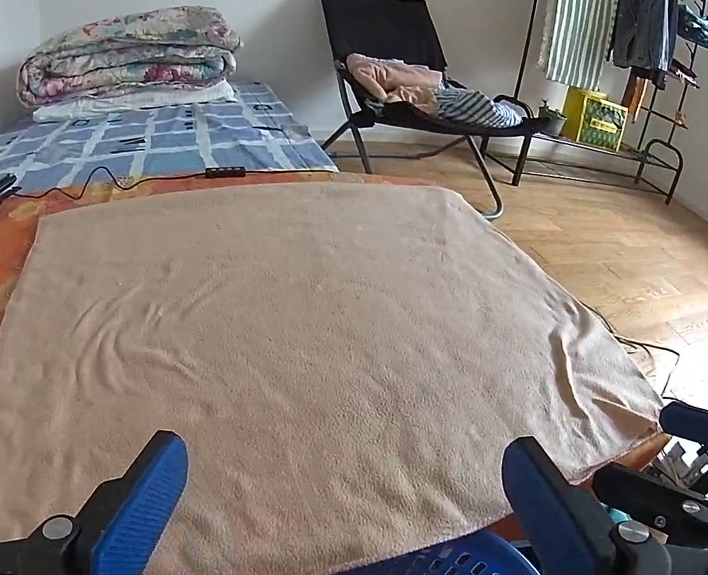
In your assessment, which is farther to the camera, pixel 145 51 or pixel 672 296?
pixel 672 296

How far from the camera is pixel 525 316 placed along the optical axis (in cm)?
47.8

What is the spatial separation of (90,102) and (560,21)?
1.913 meters

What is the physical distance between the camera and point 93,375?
1.026ft

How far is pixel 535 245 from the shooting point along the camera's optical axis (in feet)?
4.555

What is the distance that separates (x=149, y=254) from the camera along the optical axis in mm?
466

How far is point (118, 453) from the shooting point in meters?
0.262

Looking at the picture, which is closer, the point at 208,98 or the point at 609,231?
the point at 208,98

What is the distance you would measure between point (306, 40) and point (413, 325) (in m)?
1.725

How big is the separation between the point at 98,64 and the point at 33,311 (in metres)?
1.109

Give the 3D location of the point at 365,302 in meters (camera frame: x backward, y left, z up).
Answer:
(-0.449, -0.012, -0.015)

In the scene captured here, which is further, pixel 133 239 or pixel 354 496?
pixel 133 239

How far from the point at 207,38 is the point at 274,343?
1.171 m

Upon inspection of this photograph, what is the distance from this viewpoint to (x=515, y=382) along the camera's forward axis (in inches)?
15.16

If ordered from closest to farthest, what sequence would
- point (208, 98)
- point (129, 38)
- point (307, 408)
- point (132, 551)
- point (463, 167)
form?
point (132, 551), point (307, 408), point (129, 38), point (208, 98), point (463, 167)

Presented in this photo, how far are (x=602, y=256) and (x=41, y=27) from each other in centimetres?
243.2

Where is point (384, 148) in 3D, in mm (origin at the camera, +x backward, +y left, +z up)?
(-1994, -146, 654)

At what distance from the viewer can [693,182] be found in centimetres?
224.9

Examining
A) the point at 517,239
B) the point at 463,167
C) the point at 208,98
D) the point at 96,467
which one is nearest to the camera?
the point at 96,467

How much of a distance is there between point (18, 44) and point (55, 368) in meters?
1.583

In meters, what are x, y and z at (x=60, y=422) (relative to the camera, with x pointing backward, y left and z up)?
(-0.269, 0.224, -0.099)

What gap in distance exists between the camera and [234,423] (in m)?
0.303

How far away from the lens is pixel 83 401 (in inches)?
11.40
